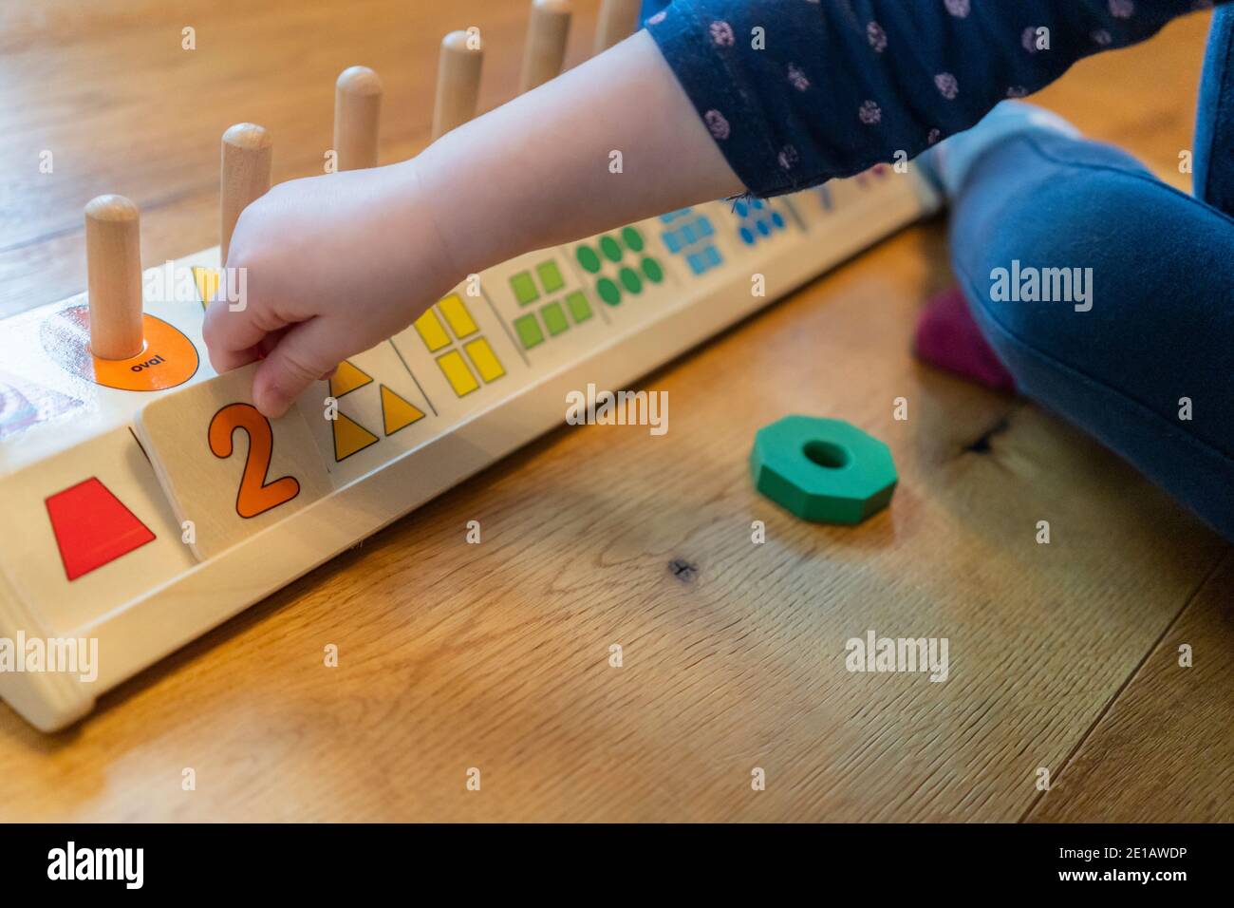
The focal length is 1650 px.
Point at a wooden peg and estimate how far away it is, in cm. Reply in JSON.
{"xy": [114, 277], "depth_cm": 34.3}
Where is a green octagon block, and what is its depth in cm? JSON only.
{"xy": [823, 469], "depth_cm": 42.1}
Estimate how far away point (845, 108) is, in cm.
35.1
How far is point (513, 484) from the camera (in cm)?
41.2
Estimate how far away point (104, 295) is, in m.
0.347
